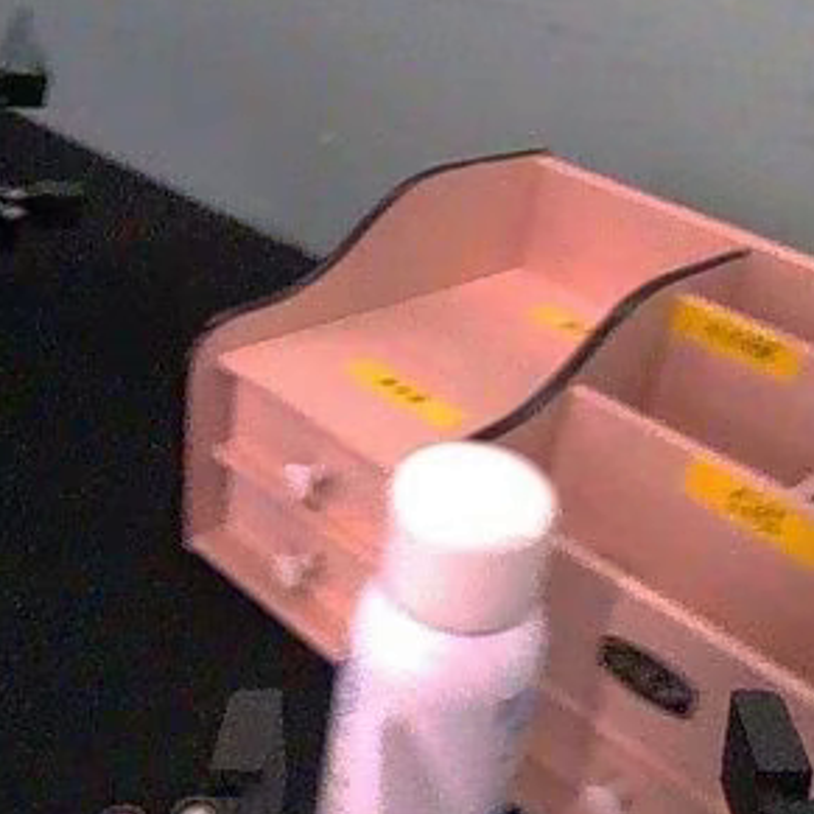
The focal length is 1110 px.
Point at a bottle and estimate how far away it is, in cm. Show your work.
Pixel: (434, 697)
Endpoints: (335, 698), (522, 733)
Apparent size = sqrt((522 - 335)^2 + (733 - 698)^2) = 190 px
True size: about 4.2 cm
Distance = focal length * true size / apparent size = 1110 * 4.2 / 190 = 24.5 cm
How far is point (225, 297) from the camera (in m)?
0.630
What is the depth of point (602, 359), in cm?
37.5
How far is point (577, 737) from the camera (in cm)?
32.7
